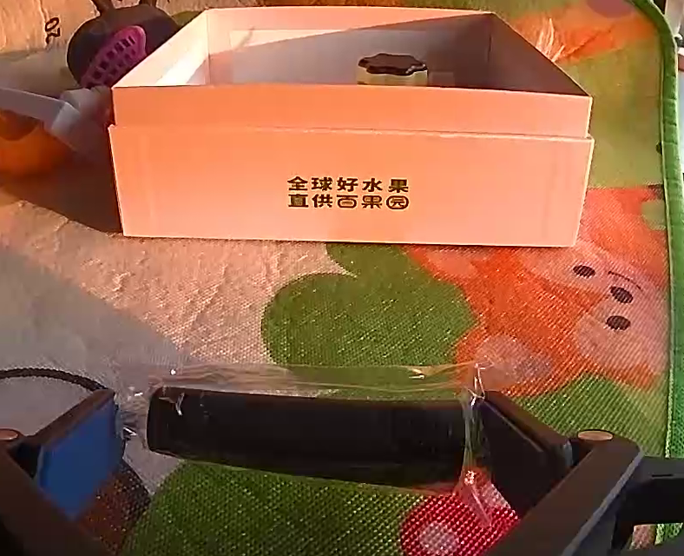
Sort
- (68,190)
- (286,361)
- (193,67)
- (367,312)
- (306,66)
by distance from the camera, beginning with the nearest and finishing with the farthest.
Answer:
(286,361), (367,312), (68,190), (193,67), (306,66)

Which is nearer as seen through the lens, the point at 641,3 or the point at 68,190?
the point at 68,190

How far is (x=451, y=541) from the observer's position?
0.149 m

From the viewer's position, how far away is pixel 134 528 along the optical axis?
14.8 centimetres

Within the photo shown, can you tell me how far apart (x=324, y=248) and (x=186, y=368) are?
8.6 centimetres

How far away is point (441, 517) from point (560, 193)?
0.494ft

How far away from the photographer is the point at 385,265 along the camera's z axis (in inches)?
10.06

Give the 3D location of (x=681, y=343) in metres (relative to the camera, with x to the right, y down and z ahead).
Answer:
(0.124, 0.025, 0.211)

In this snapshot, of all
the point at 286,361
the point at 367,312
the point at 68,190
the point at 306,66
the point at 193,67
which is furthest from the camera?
the point at 306,66

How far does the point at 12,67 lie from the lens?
0.525 meters

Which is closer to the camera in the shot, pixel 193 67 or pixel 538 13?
pixel 193 67

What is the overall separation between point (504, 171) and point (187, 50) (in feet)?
0.662

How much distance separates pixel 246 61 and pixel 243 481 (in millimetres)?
317

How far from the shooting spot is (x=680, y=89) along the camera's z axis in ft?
7.763

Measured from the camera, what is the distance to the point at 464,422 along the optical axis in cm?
12.2

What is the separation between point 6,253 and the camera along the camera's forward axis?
25.7cm

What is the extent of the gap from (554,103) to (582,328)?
8.7 centimetres

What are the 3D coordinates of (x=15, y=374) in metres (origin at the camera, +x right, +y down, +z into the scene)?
(-0.108, 0.033, 0.193)

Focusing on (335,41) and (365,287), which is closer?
(365,287)

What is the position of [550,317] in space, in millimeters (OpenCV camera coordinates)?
(77, 15, 229)

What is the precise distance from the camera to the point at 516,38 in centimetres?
33.8

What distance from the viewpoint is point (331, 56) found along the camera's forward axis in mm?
406

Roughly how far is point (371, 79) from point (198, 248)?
15.4 cm
